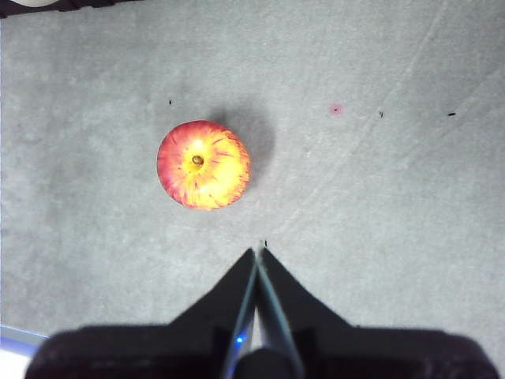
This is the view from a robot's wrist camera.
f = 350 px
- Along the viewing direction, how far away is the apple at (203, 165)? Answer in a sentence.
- The camera is separated from the apple at (203, 165) by 28.2 cm.
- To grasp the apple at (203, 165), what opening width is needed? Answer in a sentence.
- From the image, the width of the apple at (203, 165) is estimated at 7.5 cm.
